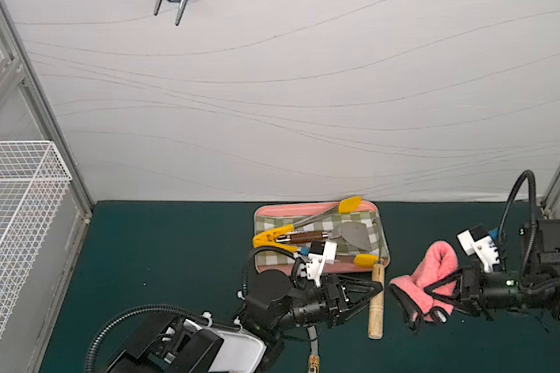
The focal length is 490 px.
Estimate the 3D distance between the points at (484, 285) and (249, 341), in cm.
36.2
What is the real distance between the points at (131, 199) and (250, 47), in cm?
50.0
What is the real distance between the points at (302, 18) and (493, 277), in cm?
58.7
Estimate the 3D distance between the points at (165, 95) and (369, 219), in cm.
54.9
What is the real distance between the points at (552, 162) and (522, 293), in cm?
64.0
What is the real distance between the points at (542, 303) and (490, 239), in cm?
16.8
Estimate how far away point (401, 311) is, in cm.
84.3
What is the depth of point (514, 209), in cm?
126.6
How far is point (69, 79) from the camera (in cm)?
99.3
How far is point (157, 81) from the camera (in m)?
1.014
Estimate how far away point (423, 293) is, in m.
0.791
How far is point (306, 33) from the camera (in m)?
0.935
